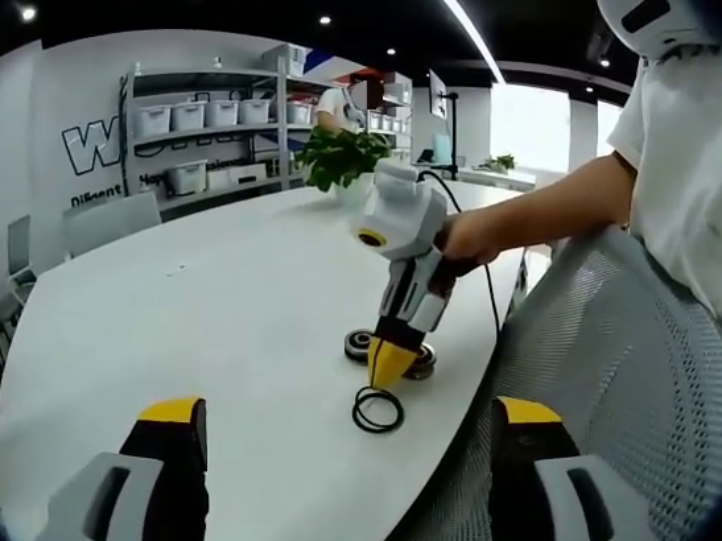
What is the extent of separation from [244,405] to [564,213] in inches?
15.00

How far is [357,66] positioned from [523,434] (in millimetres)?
4948

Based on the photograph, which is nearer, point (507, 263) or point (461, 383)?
point (461, 383)

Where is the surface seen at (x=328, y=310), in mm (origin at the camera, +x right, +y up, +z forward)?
(-46, -56, 386)

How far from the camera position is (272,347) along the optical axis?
1.024 ft

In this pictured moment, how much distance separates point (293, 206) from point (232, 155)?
7.066ft

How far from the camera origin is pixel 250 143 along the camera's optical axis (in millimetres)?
2662

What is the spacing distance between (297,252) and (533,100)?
5.916m

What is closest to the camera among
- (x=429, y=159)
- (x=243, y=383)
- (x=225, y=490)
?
(x=225, y=490)

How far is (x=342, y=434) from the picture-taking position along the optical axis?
0.209m

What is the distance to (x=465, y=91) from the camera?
15.327 feet

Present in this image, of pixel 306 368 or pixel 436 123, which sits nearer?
pixel 306 368

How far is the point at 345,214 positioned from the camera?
0.891 metres

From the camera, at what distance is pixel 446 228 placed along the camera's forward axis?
0.249m

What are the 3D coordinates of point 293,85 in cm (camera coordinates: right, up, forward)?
(-74.3, 206.2, 255.2)

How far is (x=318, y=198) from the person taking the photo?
3.856 feet

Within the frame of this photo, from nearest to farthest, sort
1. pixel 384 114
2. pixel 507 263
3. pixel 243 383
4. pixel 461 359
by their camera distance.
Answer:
pixel 243 383, pixel 461 359, pixel 507 263, pixel 384 114

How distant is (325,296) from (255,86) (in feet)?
10.005

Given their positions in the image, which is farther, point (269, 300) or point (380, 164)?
point (269, 300)

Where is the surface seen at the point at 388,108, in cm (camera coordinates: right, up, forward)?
(48.6, 284.1, 432.0)

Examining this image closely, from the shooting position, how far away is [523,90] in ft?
13.159

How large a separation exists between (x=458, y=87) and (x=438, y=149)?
4.176 meters

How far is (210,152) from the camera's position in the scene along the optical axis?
237.9cm
